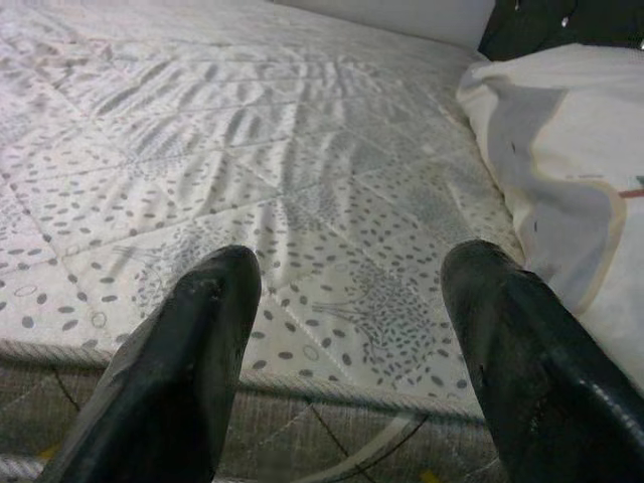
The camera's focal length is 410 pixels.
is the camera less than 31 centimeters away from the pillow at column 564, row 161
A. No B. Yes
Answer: A
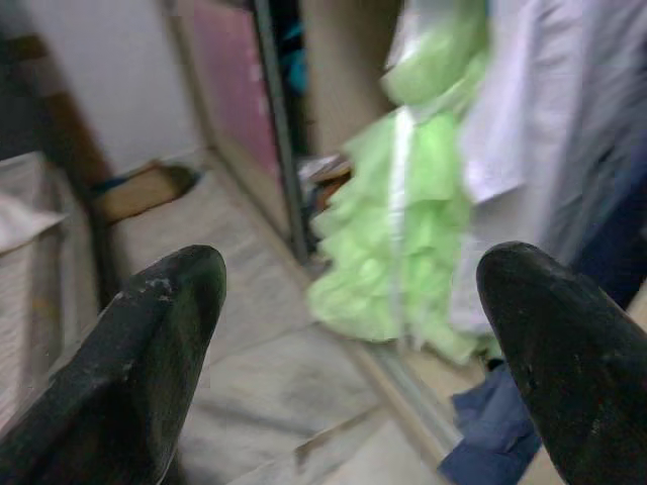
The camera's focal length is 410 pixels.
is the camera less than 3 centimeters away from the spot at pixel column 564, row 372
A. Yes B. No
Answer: B
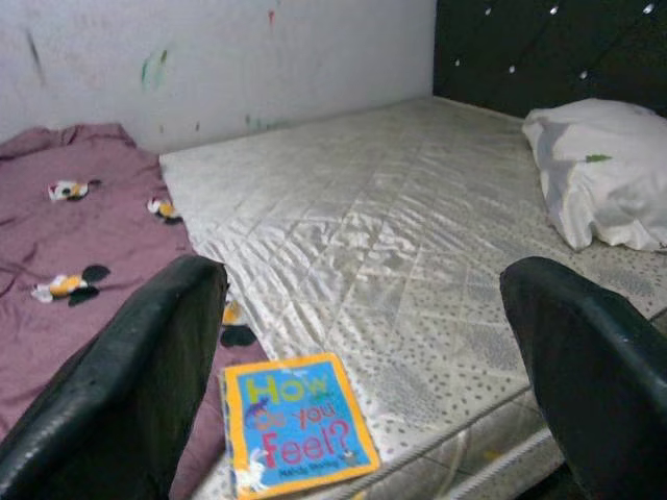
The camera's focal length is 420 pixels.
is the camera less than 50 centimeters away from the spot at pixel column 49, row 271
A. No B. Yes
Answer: A
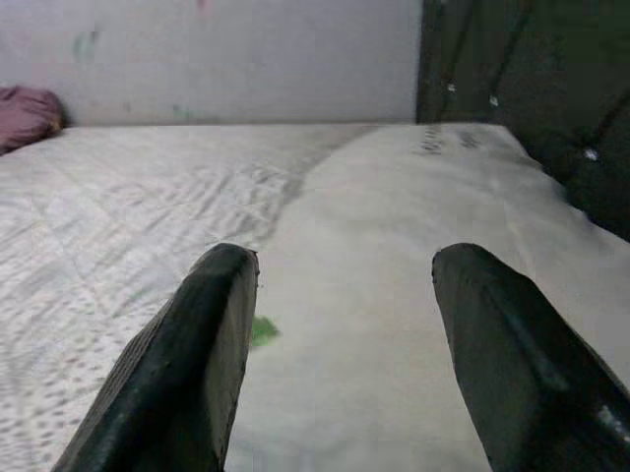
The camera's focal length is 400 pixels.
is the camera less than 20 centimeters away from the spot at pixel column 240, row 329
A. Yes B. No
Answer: A
